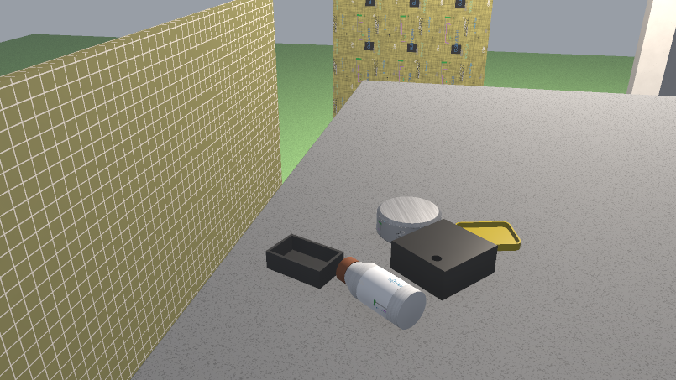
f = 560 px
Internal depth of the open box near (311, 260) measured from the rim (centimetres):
2
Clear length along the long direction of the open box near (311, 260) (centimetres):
7
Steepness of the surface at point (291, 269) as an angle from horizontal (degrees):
90
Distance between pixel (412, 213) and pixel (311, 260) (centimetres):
15
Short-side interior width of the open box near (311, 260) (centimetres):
4
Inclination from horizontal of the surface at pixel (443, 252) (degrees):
1
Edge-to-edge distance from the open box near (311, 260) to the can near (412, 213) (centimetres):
8
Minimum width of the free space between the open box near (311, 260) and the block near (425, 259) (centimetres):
6
